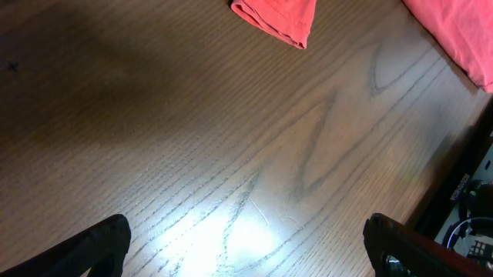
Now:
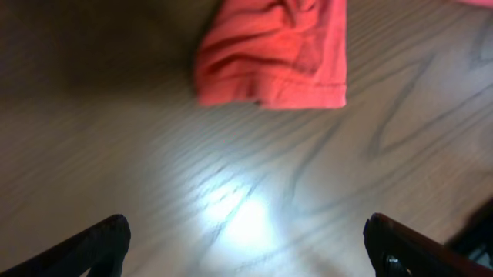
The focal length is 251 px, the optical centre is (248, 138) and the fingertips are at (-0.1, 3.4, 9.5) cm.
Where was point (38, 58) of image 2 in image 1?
out of view
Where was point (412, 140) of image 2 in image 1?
[334, 172]
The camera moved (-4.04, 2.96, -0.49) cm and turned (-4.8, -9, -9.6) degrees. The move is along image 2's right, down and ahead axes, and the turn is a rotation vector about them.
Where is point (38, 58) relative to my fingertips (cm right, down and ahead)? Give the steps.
Same point in image 1: out of view, so can't triangulate
Estimated depth ≈ 15.4 cm
Right of the camera = (x - centre x) × depth / focal length = (38 - 248) × 15.4 / 251 = -12.9 cm
Down from the camera = (y - centre y) × depth / focal length = (58 - 138) × 15.4 / 251 = -4.9 cm
From the fingertips = (right, down, depth) - fingertips = (-12.9, -4.9, 15.4) - (-0.1, 3.4, 9.5) = (-12.8, -8.3, 5.9) cm
Between the fingers? no
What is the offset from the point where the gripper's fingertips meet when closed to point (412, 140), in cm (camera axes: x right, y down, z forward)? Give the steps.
Same point in image 1: (334, 172)
Lens distortion: small
Without the rotation = (334, 172) rotated by (4.8, 9, 9.6) degrees = (374, 170)
Disparity in x = 374 - 412 = -38 px
Pixels from centre = 374 - 248 = 126 px
Depth = (focal length × move right - pixels from centre × move ahead) / disparity = (251 × (-4.04) - 126 × (-0.49)) / (-38) = (-1014.04 - (-61.74)) / (-38) = -952.3 / (-38) = 25.1 cm
Right of the camera ≈ 16.6 cm
Down from the camera ≈ 0.2 cm
From the fingertips = (right, down, depth) - fingertips = (16.6, 0.2, 25.1) - (-0.1, 3.4, 9.5) = (16.7, -3.2, 15.6) cm
Between the fingers? no
